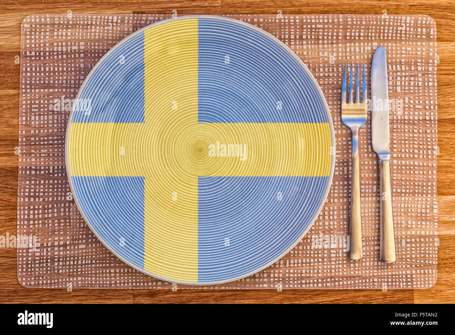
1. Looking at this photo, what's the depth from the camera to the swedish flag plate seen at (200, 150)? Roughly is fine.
Depth: 40 cm.
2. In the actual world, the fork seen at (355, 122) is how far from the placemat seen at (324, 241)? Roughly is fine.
Around 13 cm.
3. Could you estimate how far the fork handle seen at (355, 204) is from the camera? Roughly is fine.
I'd estimate 39 cm.
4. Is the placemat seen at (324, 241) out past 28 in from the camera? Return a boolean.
False
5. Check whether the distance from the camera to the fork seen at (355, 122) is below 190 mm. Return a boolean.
False
